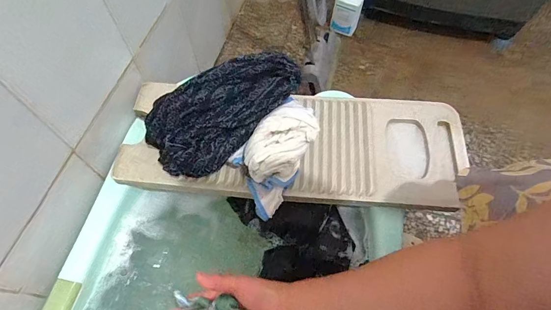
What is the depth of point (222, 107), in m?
0.457
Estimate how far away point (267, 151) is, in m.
0.457
